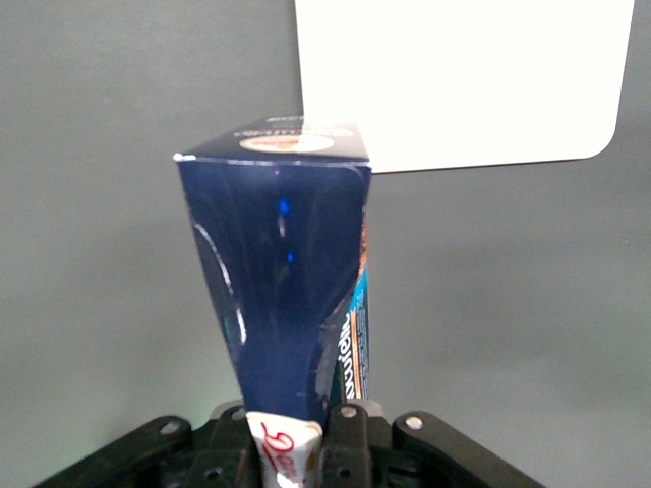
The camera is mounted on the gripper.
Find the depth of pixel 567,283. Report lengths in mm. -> about 527 mm
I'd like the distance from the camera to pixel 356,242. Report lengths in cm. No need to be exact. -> about 8 cm
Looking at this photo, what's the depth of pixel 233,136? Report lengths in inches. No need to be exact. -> about 4 in
